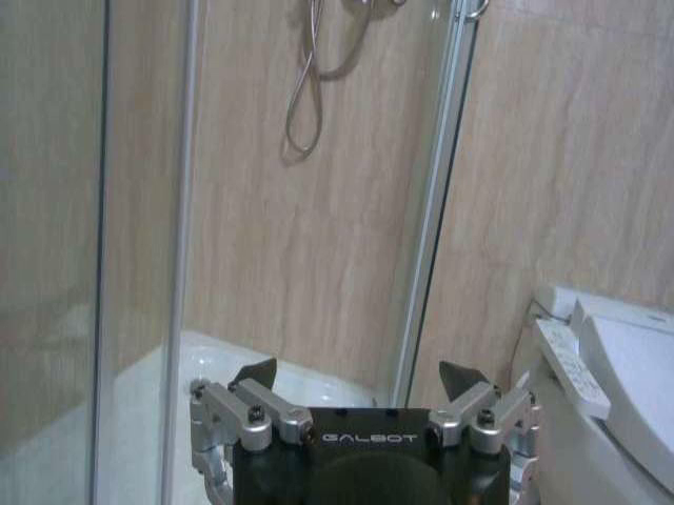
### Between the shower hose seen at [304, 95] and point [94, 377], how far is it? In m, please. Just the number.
0.92

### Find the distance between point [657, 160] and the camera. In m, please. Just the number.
1.10

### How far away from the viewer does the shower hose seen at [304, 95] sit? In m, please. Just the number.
1.20

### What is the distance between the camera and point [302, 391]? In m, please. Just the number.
1.23

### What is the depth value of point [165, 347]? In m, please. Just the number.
0.51

